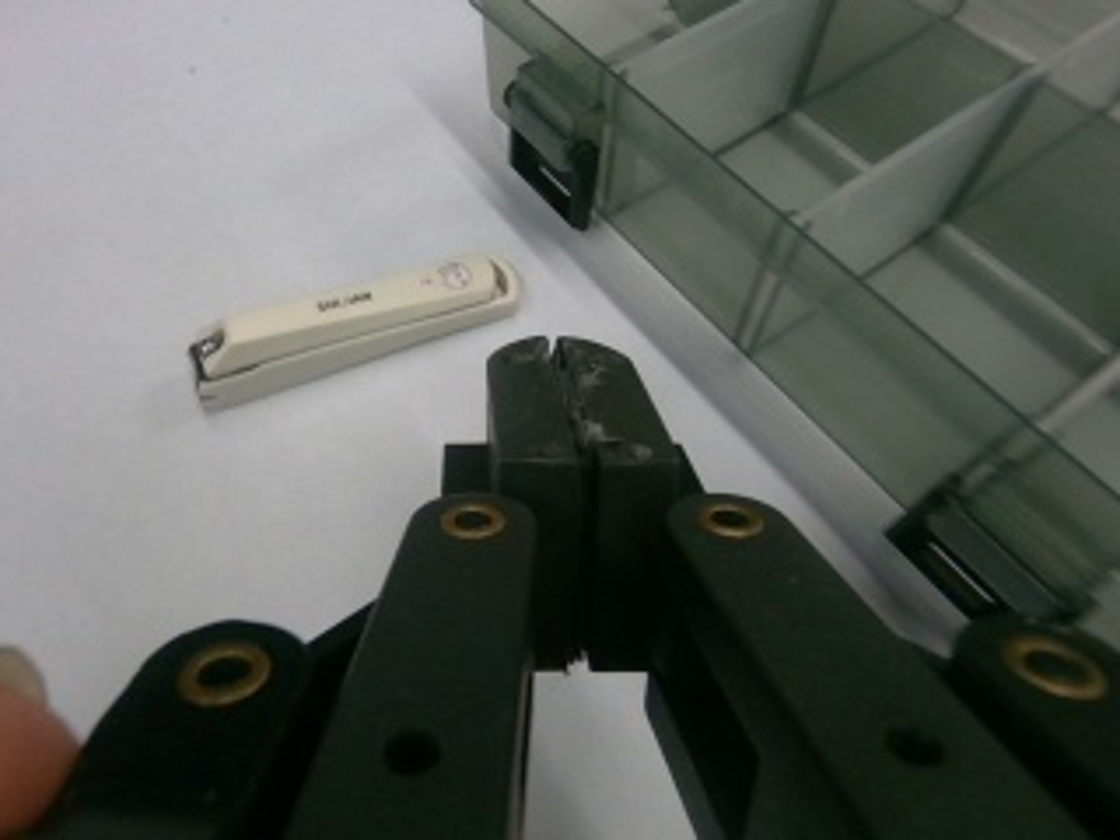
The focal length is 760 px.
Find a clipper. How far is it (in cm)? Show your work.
Position in the image: (348, 323)
Endpoints: (198, 373), (514, 269)
Apparent size = sqrt((514 - 198)^2 + (373 - 269)^2) = 333 px
True size: about 7.1 cm
Distance from the camera = focal length * true size / apparent size = 760 * 7.1 / 333 = 16.2 cm
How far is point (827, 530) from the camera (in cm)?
14.2
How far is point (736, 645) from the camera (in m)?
0.060
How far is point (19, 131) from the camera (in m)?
0.208
